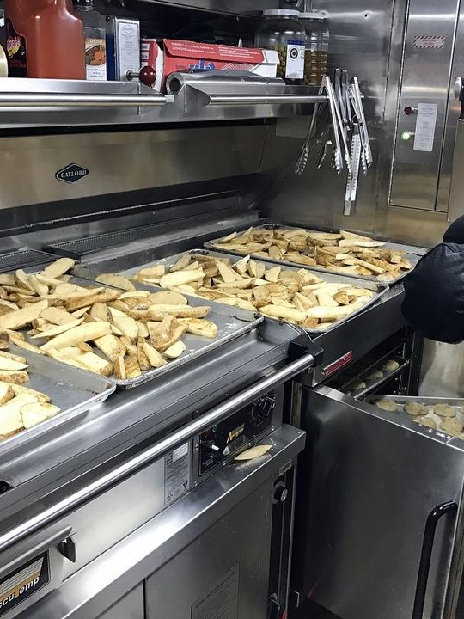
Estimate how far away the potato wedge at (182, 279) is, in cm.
190.0
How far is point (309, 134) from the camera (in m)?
2.586
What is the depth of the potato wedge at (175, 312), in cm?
159.4
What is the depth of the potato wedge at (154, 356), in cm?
136.3
